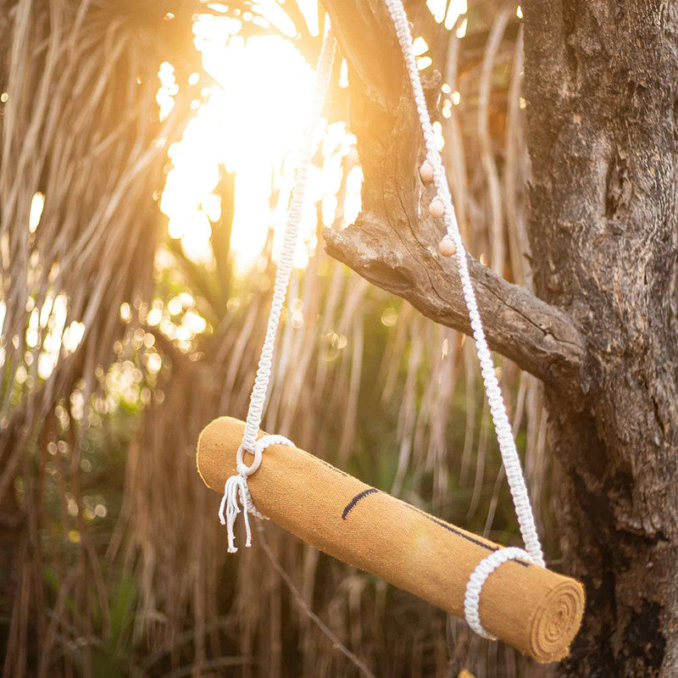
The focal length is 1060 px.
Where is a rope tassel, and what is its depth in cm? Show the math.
Pixel: (233, 508)
Endpoints: (236, 474), (236, 552)
Size in the image = 552 - 474 = 78 px
Physical size ≈ 11.8 cm
Distance from the camera = focal length * physical size / size in the image = 1060 * 11.8 / 78 = 160.4 cm
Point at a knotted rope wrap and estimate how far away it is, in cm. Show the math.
Pixel: (274, 319)
Endpoints: (231, 552), (329, 30)
Size in the image = sqrt((329 - 231)^2 + (552 - 30)^2) = 531 px
Physical size ≈ 79.6 cm
Distance from the camera = focal length * physical size / size in the image = 1060 * 79.6 / 531 = 158.9 cm
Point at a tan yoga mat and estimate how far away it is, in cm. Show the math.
Pixel: (400, 542)
Endpoints: (200, 441), (576, 630)
Size in the image = sqrt((576 - 200)^2 + (630 - 441)^2) = 421 px
Physical size ≈ 58.7 cm
Distance from the camera = focal length * physical size / size in the image = 1060 * 58.7 / 421 = 147.8 cm
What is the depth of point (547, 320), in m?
1.670
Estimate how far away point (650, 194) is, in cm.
172.0
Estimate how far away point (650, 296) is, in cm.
171.1
